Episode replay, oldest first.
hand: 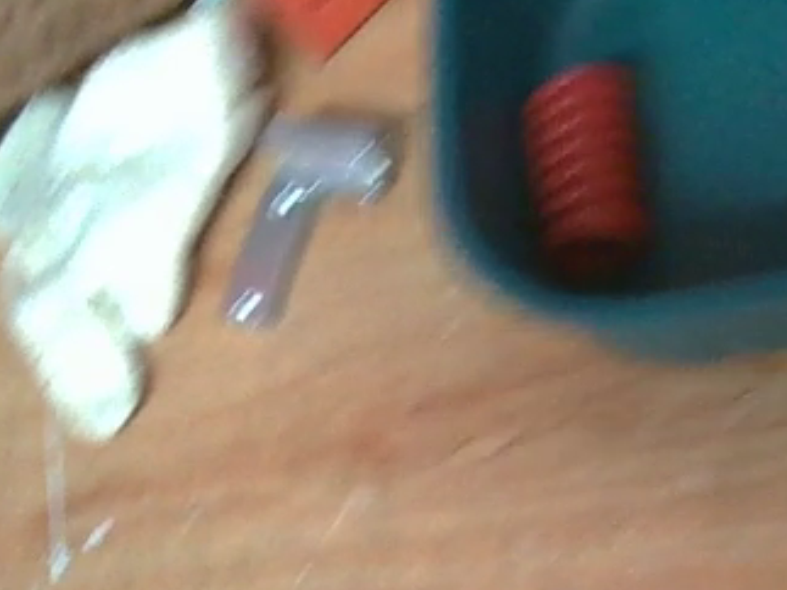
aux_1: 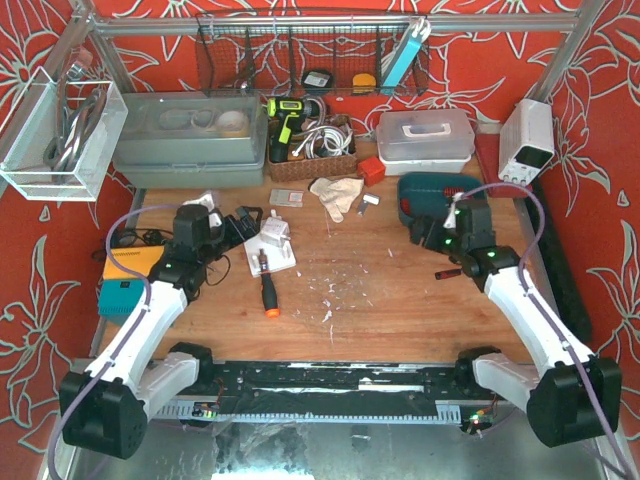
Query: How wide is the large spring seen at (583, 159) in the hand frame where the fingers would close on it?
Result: 0.032 metres.
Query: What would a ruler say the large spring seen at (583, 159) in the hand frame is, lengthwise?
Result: 0.058 metres.
